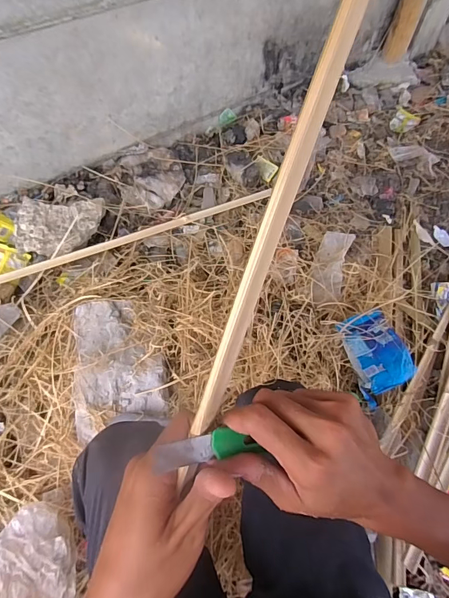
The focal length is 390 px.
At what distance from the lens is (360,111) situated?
1.433 m

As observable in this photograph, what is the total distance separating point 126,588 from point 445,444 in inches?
30.92

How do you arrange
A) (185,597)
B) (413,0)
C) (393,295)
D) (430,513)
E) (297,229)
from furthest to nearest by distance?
1. (413,0)
2. (297,229)
3. (393,295)
4. (185,597)
5. (430,513)

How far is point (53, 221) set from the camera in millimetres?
1046

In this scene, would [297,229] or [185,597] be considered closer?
[185,597]

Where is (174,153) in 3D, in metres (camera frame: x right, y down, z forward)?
(-0.164, -0.480, 1.279)

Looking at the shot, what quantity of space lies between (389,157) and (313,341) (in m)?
0.809

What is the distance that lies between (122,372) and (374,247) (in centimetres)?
76.4

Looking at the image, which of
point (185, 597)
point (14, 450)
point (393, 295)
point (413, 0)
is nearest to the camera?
point (185, 597)

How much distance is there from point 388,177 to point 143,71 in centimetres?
82.3

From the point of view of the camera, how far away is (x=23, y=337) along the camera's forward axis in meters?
0.936

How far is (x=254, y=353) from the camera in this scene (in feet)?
2.770

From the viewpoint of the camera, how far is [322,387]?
33.29 inches

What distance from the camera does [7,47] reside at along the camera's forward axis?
0.863 m

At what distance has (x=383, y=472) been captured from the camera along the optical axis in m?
0.290

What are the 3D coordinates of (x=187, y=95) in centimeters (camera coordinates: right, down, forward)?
(-11.3, -64.3, 121.6)

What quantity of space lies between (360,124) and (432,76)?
16.75 inches

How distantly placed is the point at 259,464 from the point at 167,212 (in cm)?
101.2

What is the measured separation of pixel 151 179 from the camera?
119.6cm

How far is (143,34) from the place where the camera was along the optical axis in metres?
1.008

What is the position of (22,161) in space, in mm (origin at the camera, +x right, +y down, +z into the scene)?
(-552, -378, 1072)

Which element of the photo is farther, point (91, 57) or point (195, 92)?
point (195, 92)

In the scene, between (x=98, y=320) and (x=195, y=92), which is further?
(x=195, y=92)
